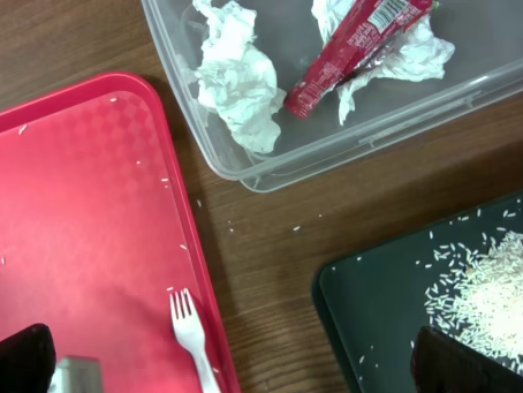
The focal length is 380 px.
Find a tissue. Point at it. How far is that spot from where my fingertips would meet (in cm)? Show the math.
Where the fingertips would meet: pixel (232, 343), depth ≈ 9.5 cm
Tissue: pixel (240, 93), depth ≈ 29.5 cm
Ahead = object depth − fingertip depth = 29.5 − 9.5 = 20.0 cm
Right of the fingertips ≈ 0.6 cm
Down from the fingertips ≈ -12.3 cm
Distance = √(ahead² + right² + down²) = √(20.0² + 0.6² + (-12.3)²) = 23.5 cm
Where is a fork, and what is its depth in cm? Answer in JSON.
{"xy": [186, 320], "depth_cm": 32.9}
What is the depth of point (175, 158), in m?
0.334
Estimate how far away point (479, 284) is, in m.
0.301
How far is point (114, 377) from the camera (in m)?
0.345
